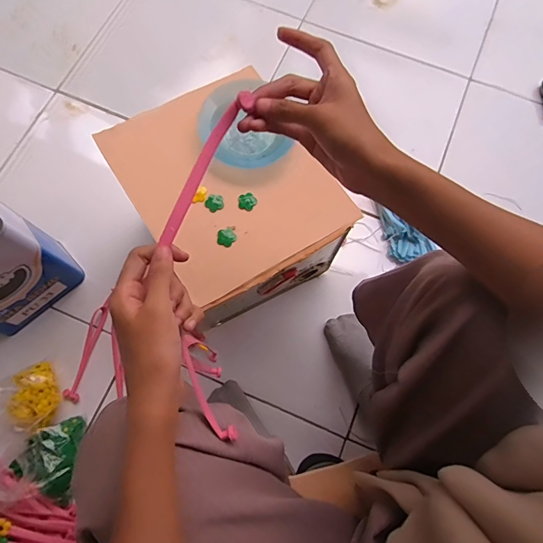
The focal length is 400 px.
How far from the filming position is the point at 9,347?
2.259ft

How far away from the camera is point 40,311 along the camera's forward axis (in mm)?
682

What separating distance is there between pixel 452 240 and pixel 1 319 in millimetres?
656

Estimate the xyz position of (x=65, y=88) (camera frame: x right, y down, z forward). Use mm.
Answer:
(-427, -379, 821)

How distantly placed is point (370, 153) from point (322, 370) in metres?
0.47

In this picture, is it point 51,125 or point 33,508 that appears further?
point 51,125

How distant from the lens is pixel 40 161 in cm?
78.3

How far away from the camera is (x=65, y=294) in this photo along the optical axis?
0.70 metres

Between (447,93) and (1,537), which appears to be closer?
(1,537)

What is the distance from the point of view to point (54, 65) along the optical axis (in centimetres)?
83.4

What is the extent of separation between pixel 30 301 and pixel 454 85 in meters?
0.92

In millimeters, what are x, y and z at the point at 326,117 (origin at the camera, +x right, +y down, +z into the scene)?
(40, -113, 291)

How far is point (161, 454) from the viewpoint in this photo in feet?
0.88

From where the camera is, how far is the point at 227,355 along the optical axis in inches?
26.96

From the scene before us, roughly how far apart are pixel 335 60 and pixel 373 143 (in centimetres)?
7.7

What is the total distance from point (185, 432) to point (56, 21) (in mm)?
950

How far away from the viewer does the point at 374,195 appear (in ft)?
1.04

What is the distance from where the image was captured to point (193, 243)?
48.5 cm

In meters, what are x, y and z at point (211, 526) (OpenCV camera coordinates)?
(-0.046, 0.198, 0.308)

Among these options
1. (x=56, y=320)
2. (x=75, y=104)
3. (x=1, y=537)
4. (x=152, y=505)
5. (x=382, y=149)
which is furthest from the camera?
(x=75, y=104)

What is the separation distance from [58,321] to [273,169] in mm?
513

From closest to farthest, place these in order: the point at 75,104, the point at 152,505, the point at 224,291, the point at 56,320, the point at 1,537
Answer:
the point at 152,505 → the point at 224,291 → the point at 1,537 → the point at 56,320 → the point at 75,104
